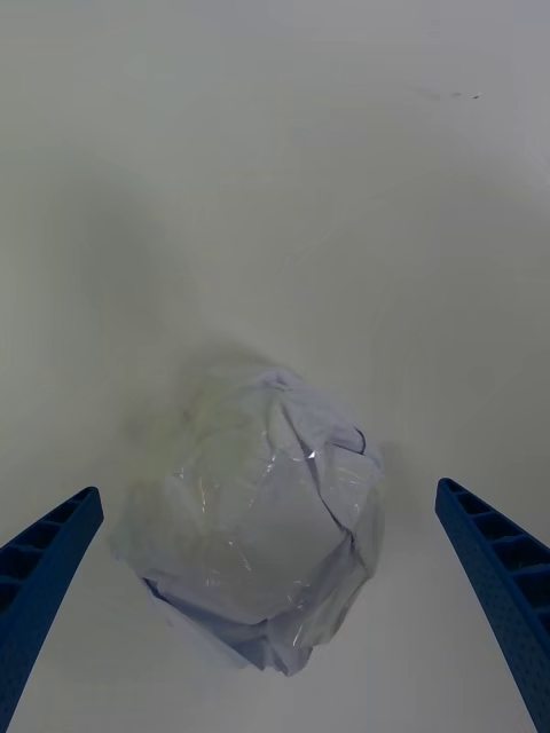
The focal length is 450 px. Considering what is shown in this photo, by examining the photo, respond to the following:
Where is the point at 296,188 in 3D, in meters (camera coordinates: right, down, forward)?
(0.009, -0.071, 0.176)

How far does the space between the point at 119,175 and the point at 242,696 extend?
196 mm

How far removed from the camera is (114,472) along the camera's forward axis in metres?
0.16

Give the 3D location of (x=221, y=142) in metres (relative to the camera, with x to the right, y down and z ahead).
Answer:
(-0.020, -0.088, 0.174)

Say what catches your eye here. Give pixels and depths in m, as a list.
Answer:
- trash (258, 515): 0.098 m

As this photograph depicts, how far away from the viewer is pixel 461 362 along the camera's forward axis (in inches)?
7.00

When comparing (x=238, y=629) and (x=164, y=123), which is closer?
(x=238, y=629)

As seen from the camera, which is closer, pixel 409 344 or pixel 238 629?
pixel 238 629

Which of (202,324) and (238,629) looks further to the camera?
(202,324)

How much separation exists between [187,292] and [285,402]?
8.0 centimetres

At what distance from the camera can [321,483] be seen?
0.10 metres

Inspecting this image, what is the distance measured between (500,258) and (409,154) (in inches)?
2.22

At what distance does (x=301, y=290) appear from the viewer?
173mm

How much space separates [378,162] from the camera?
181mm

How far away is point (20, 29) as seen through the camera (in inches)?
6.64

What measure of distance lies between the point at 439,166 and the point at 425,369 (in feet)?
0.28

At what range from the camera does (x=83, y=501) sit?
0.447 feet

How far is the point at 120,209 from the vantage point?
168 millimetres
